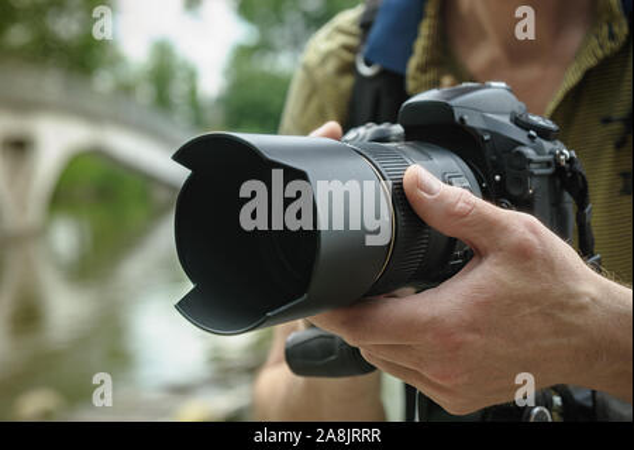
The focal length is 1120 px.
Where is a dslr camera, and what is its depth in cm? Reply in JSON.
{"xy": [355, 256], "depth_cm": 54.4}
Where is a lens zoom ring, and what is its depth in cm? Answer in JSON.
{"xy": [403, 219], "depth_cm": 57.7}
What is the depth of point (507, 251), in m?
0.58
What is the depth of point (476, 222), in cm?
57.1
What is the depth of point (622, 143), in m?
0.77
